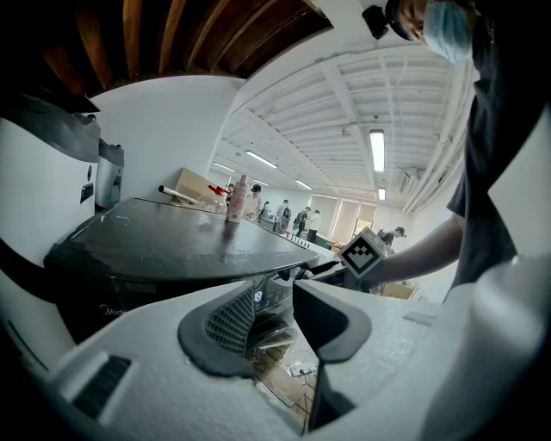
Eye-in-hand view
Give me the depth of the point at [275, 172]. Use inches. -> The depth of the point at [275, 172] is 179.9 in.
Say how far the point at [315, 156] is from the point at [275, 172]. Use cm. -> Between the point at [315, 156] and the point at [275, 172], the distance is 169.5 cm.
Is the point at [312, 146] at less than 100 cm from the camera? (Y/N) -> N
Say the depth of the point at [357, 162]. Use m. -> From the lens, the point at [357, 162] is about 2.733 m away.
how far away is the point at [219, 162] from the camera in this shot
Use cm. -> The point at [219, 162] sits 448.5 cm from the camera.
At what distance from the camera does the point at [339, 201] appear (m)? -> Relative to the camera, the point at [339, 201] sits at a depth of 4.329 m.
